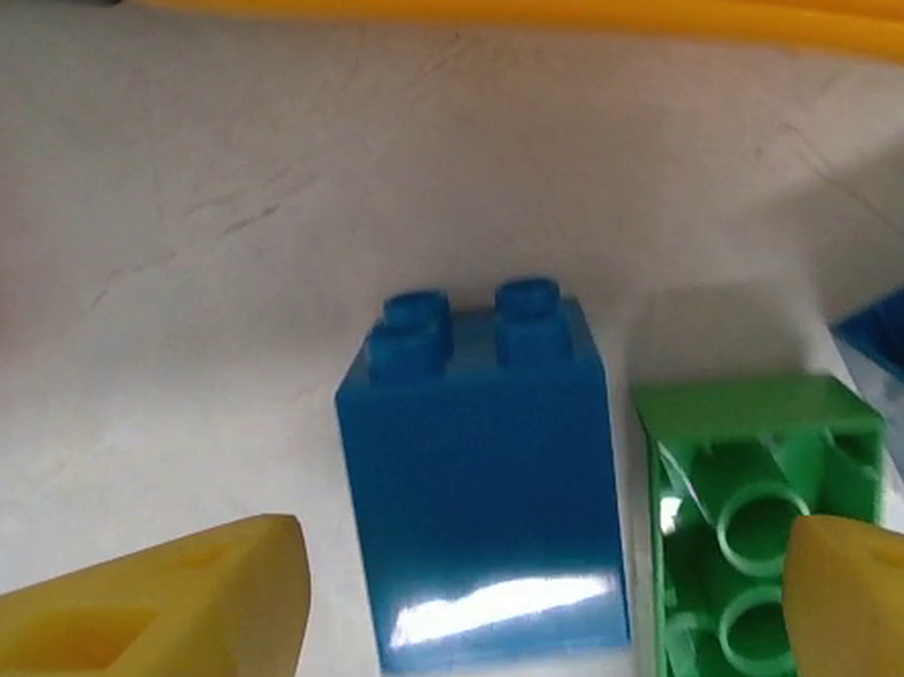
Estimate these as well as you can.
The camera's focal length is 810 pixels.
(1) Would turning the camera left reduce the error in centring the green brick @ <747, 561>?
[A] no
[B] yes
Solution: [A]
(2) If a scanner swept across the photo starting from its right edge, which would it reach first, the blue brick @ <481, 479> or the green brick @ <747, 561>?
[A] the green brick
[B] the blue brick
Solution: [A]
